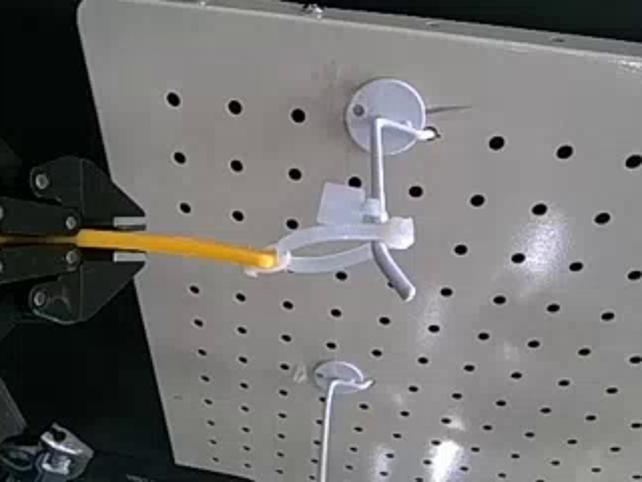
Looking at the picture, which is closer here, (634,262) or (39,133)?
(634,262)

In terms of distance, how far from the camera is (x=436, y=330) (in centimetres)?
25.6

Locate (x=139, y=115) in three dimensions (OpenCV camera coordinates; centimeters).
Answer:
(-8.5, -5.9, 20.3)

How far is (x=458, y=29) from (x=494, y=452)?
0.291m

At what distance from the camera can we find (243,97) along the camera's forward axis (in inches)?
7.52

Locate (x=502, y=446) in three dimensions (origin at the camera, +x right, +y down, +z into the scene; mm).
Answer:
(131, 149, 312)

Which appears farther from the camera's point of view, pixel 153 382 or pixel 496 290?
pixel 153 382

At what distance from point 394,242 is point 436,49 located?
96 millimetres

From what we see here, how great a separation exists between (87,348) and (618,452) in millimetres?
457

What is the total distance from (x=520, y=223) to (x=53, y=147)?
26.2 cm

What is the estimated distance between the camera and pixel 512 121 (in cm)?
18.1

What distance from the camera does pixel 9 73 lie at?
22.9 cm

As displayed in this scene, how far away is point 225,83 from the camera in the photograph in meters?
0.189

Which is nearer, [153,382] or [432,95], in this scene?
[432,95]

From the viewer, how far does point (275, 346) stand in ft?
0.928

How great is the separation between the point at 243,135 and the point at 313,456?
27.6 centimetres

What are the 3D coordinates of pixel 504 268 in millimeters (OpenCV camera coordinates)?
(94, 14, 223)

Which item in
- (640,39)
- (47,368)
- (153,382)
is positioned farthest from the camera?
(47,368)

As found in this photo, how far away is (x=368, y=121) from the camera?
0.608ft

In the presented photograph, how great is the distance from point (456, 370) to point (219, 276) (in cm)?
15.8

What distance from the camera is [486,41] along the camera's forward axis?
0.543 ft

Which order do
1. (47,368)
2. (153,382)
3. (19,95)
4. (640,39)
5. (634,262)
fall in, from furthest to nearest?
(47,368), (153,382), (19,95), (634,262), (640,39)

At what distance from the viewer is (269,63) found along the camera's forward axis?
18.1 cm
